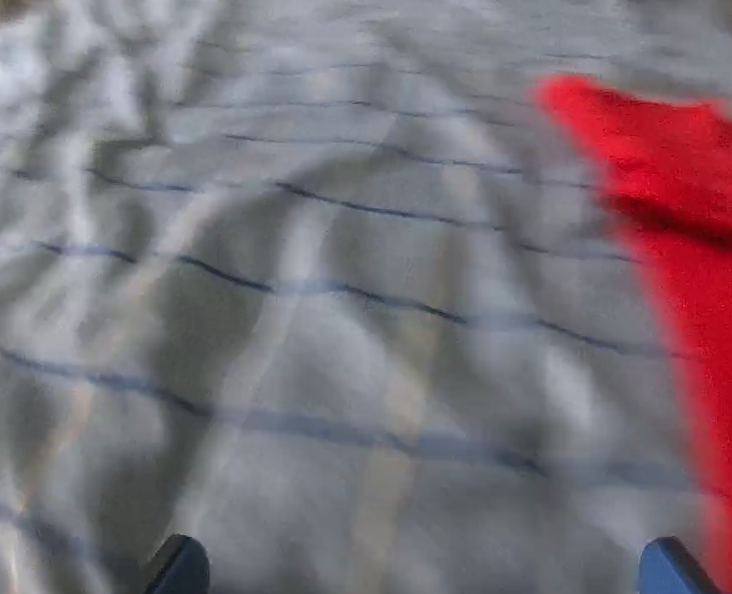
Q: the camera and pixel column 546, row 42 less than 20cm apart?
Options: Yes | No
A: No
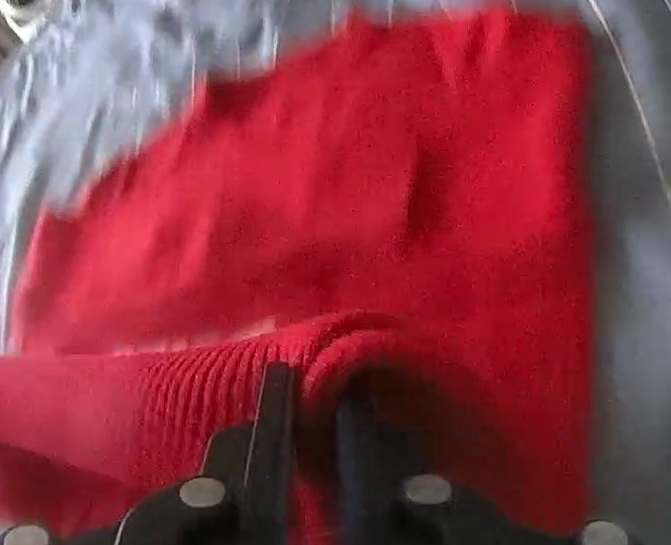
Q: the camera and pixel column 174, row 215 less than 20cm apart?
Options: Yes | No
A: No
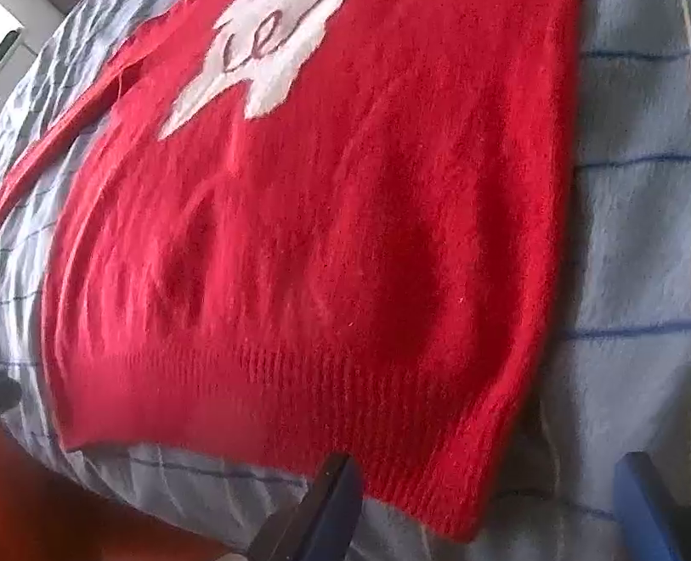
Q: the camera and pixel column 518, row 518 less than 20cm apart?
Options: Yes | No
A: Yes
